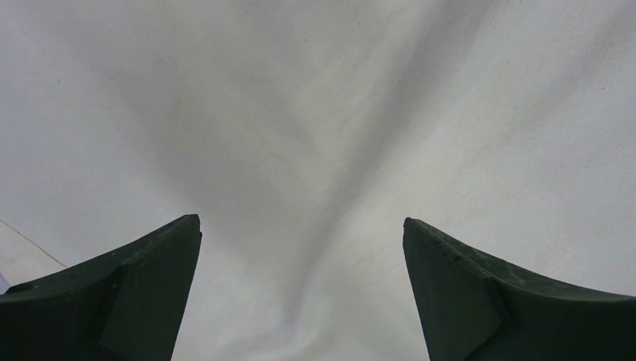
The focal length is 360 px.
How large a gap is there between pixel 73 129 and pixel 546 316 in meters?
0.270

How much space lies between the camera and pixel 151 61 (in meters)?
0.203

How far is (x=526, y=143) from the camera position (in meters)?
0.203

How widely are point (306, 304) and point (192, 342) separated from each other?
0.413 ft

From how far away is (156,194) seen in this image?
0.248 metres

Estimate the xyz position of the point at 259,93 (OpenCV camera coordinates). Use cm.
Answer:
(-3.4, -5.0, 20.6)

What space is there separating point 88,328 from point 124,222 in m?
0.217

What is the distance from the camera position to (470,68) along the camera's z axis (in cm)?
18.7

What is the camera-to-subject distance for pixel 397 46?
186 millimetres

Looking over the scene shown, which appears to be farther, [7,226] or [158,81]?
[7,226]

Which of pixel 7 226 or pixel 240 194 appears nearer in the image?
pixel 240 194

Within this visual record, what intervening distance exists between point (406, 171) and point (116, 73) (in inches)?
7.30

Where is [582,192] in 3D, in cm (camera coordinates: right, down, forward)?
(15.7, 0.7, 21.4)

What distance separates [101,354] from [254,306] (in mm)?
224

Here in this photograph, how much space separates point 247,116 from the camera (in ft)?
0.699

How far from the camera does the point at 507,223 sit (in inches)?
9.01

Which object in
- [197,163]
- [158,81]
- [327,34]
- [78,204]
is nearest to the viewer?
[327,34]

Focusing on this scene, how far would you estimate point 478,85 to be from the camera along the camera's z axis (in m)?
0.191

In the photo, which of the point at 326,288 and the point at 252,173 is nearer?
the point at 252,173

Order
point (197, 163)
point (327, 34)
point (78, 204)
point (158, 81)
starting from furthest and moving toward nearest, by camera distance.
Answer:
point (78, 204)
point (197, 163)
point (158, 81)
point (327, 34)

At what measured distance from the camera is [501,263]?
9.5cm

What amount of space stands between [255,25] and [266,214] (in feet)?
0.398

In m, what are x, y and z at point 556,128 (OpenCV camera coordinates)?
(0.131, -0.029, 0.198)
